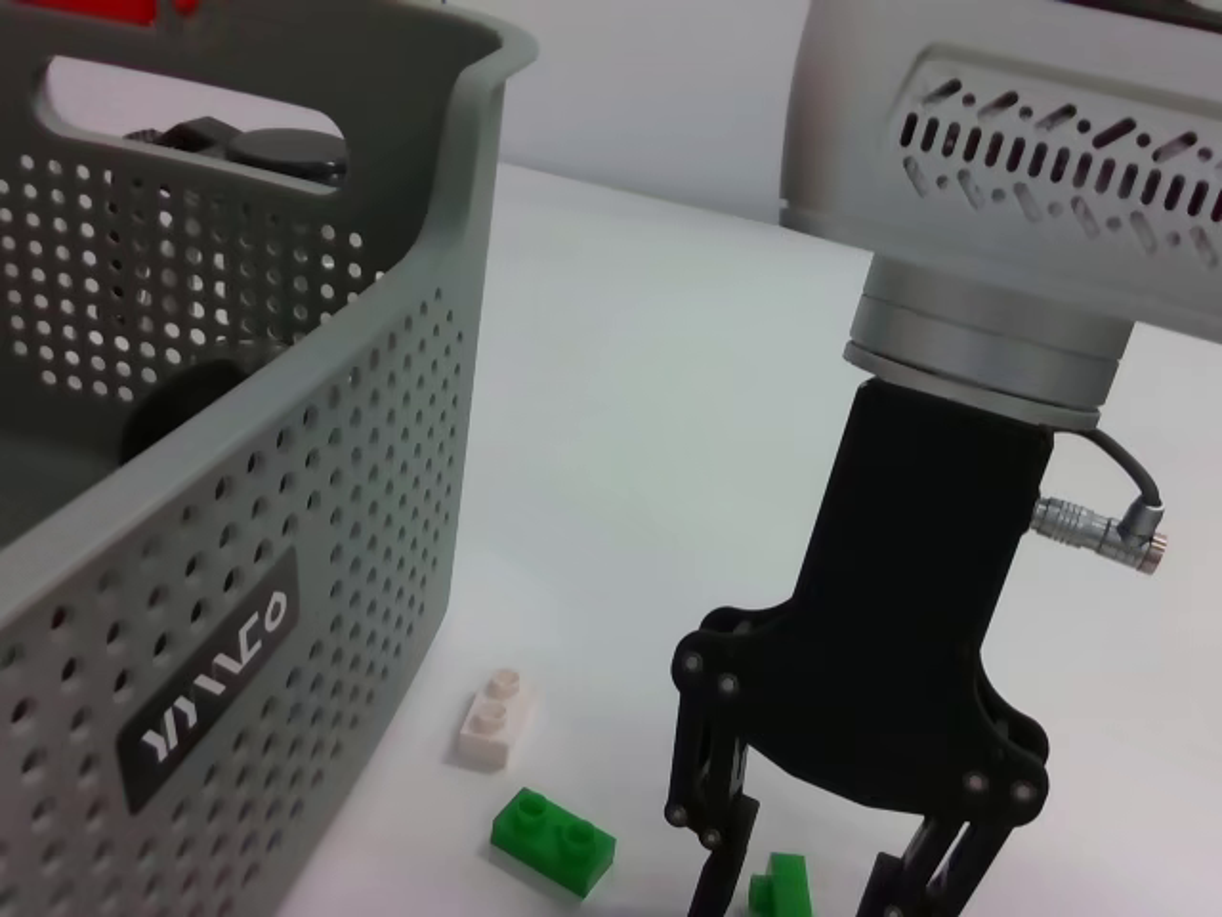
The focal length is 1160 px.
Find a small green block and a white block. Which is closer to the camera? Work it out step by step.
Small green block: pixel (778, 887), depth ≈ 30.4 cm
White block: pixel (491, 723), depth ≈ 34.6 cm
Comparison: 30.4 < 34.6
Closer: small green block
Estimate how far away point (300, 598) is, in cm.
25.0
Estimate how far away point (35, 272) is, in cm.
41.1
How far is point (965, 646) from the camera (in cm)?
23.4
